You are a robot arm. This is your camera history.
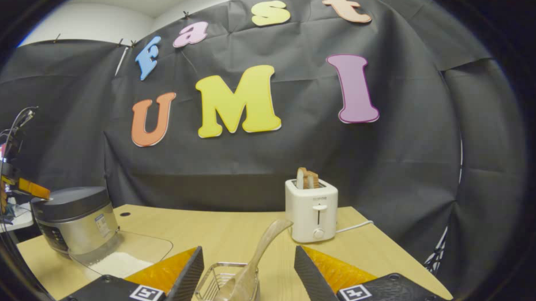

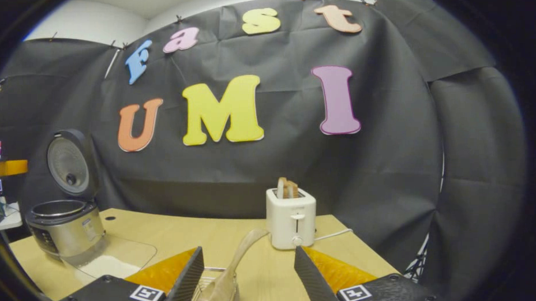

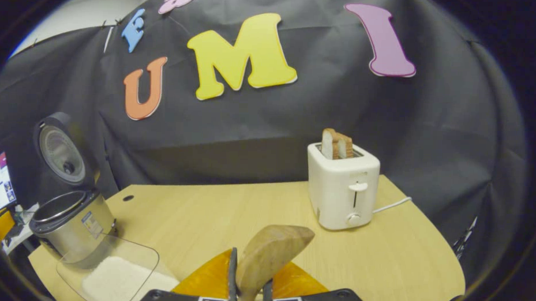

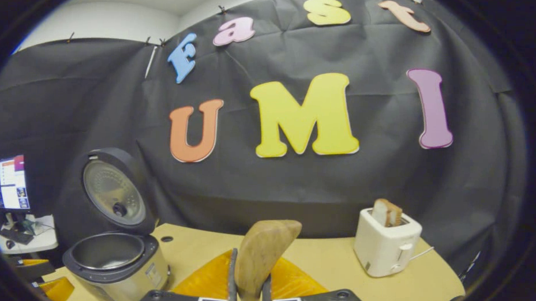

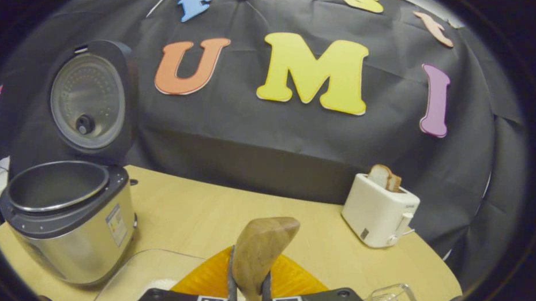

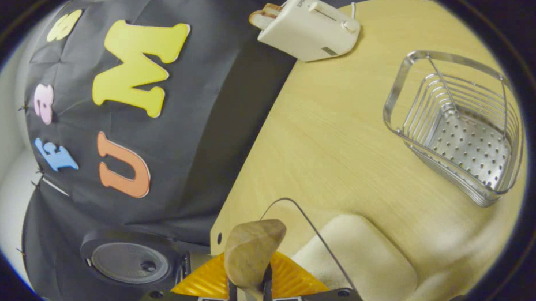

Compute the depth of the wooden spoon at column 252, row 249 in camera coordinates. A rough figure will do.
9 cm
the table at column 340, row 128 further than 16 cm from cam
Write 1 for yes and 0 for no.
1
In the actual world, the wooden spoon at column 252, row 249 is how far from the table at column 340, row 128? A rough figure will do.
30 cm
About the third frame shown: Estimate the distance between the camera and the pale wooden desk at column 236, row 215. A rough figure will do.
47 cm
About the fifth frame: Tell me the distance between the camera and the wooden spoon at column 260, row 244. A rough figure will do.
8 cm
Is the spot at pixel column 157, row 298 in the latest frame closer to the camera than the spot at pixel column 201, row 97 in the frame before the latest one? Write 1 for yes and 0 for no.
1
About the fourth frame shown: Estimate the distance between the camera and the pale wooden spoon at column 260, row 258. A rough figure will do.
8 cm
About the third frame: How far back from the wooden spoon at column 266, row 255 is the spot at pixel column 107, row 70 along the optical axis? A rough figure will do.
74 cm
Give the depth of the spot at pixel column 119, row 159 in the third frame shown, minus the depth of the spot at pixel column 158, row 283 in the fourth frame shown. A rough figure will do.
65 cm
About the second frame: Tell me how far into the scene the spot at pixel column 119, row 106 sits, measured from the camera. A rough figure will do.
94 cm
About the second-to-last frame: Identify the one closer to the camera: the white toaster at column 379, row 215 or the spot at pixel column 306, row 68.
The white toaster at column 379, row 215
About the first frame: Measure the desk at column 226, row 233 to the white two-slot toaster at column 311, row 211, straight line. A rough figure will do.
29 cm
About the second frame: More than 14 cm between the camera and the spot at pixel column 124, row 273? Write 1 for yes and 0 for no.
1
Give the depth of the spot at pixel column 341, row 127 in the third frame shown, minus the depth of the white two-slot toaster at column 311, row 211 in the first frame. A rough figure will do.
9 cm
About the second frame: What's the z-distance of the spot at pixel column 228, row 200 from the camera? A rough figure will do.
73 cm
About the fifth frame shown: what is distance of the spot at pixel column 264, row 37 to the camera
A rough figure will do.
65 cm
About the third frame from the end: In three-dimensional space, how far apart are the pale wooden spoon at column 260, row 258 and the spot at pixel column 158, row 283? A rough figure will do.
38 cm
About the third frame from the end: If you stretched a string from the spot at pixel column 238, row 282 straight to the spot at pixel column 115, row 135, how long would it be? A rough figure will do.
134 cm
